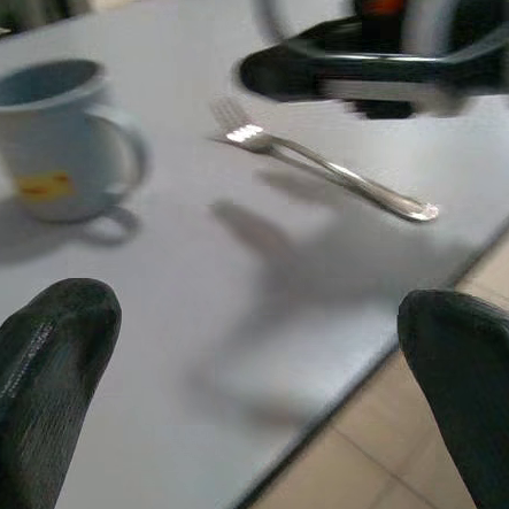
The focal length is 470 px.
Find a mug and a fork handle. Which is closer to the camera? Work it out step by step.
Mug: pixel (52, 124), depth ≈ 24.2 cm
Fork handle: pixel (415, 210), depth ≈ 27.1 cm
Compare the depths: 24.2 < 27.1
Closer: mug
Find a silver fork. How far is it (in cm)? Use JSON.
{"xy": [244, 133], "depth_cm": 35.4}
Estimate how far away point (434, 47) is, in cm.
18.0
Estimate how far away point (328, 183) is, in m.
0.30
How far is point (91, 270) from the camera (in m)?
0.26
